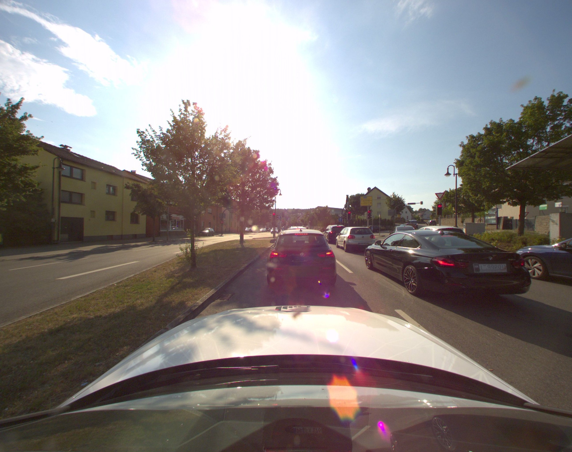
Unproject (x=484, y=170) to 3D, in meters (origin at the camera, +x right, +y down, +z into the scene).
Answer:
(11.13, -3.05, 12.23)

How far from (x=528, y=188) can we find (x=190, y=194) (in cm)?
1793

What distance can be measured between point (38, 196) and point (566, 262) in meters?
28.3

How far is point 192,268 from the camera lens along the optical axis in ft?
23.0

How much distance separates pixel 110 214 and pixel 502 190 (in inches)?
1396

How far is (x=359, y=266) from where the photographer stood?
798 centimetres

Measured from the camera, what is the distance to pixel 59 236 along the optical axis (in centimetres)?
1759

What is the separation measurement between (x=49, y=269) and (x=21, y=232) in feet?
41.7

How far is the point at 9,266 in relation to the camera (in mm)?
8879

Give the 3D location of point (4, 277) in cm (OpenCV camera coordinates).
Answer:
(-897, 165, 672)

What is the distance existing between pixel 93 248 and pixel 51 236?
16.2 ft

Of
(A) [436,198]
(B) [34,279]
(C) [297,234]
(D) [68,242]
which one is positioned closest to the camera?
(C) [297,234]

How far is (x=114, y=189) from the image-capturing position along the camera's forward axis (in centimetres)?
2337

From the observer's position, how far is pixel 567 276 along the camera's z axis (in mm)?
5126

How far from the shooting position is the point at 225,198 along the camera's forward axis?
15275 mm

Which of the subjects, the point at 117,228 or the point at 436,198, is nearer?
the point at 436,198

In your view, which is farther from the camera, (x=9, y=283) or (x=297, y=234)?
(x=9, y=283)

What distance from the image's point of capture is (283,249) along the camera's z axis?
16.5ft

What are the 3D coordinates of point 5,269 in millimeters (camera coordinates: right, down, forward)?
(-10768, 1681, 8105)

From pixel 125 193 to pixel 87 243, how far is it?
24.4ft

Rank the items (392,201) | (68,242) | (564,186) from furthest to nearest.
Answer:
(392,201)
(68,242)
(564,186)

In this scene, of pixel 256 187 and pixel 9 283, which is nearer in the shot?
pixel 9 283

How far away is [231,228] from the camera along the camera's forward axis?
62.9m
